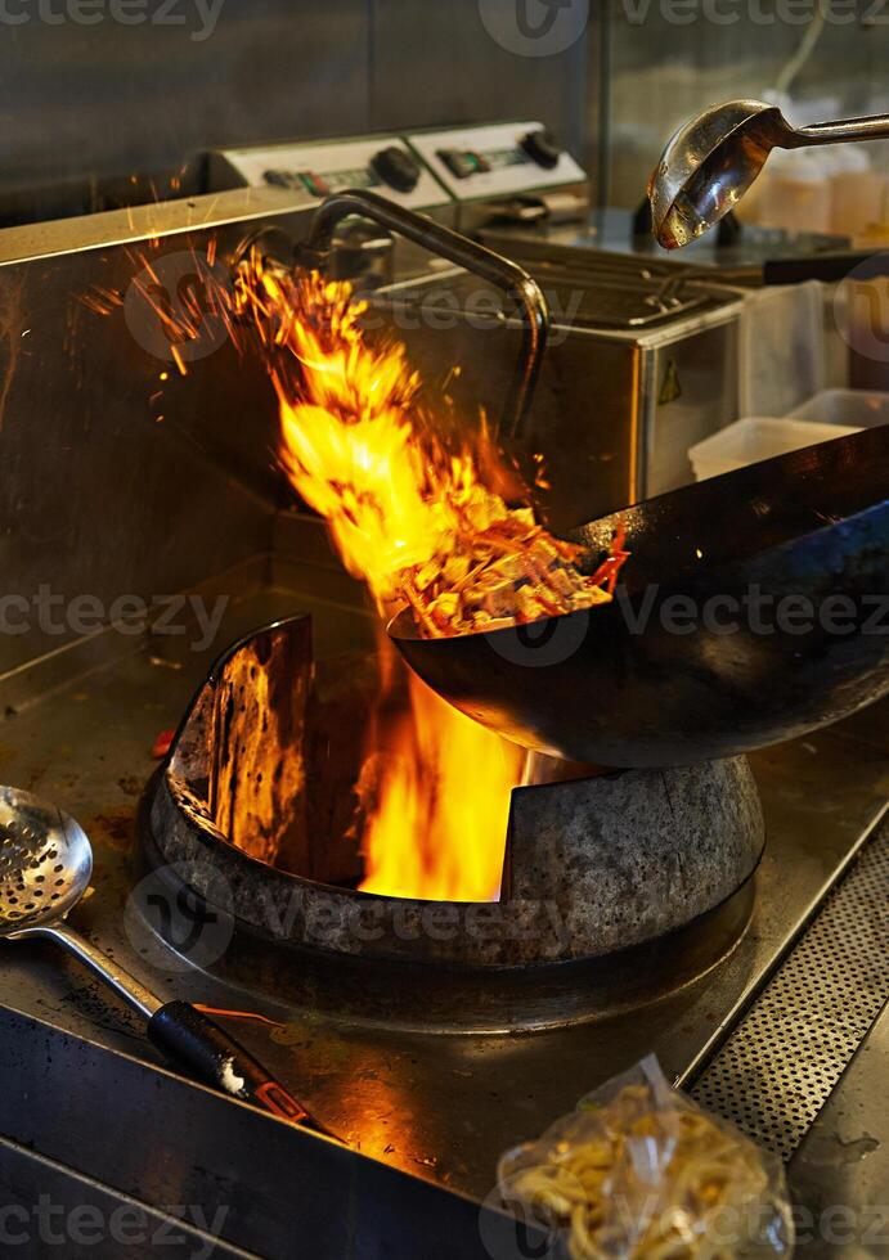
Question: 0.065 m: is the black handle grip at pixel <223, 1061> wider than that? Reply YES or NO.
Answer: NO.

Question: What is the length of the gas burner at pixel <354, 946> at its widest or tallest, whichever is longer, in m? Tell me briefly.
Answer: 0.44 m, roughly.

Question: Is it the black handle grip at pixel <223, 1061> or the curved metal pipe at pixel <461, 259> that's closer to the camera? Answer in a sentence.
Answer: I'd say the black handle grip.

